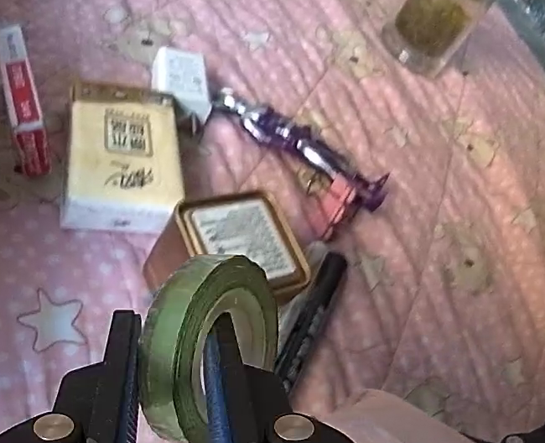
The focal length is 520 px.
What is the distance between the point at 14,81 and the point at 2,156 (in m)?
0.040

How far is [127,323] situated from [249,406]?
0.034 m

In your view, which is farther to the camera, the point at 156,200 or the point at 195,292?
the point at 156,200

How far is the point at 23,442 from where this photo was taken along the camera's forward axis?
0.234ft

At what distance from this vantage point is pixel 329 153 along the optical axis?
0.995ft

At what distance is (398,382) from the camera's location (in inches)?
10.17

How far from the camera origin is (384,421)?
156 millimetres

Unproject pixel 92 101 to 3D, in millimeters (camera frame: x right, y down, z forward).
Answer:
(-84, -57, 230)

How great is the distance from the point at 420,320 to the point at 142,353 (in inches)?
8.49

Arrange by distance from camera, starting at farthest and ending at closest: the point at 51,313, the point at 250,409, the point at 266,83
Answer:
the point at 266,83 > the point at 51,313 > the point at 250,409

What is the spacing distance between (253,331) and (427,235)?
224mm

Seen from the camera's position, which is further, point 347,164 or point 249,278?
point 347,164

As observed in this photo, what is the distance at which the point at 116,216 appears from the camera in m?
0.217

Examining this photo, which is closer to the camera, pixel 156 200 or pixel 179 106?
pixel 156 200

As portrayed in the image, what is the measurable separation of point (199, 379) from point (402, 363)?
18.2cm

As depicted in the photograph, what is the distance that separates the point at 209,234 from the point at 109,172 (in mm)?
58

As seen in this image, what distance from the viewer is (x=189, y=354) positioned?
0.350 feet

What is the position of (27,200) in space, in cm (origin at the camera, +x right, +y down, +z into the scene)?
(-11.1, -0.9, 21.6)

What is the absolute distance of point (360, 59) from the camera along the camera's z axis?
406 mm

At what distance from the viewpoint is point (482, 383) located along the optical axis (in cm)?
28.6

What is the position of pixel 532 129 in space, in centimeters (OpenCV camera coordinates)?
(28.6, -9.2, 50.6)

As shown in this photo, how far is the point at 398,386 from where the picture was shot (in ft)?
0.843

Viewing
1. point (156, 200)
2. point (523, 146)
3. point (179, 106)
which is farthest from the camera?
point (523, 146)
